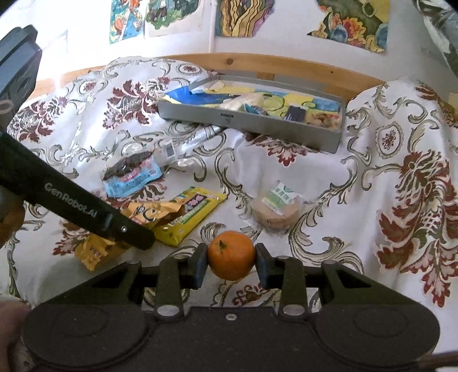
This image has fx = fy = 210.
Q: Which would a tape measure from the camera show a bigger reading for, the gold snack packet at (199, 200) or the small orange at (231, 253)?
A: the gold snack packet
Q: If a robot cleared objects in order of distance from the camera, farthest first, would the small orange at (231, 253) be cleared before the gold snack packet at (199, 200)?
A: no
